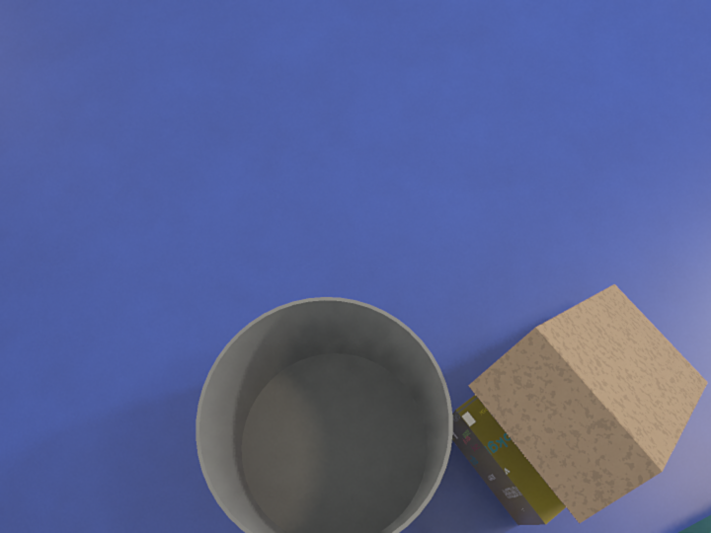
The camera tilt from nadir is 22 deg.
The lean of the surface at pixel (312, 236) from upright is 90 deg.
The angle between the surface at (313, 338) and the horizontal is 89 deg.
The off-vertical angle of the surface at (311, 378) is 90 deg.
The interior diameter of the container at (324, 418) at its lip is 12.2 centimeters.
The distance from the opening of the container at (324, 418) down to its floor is 10.4 centimeters.
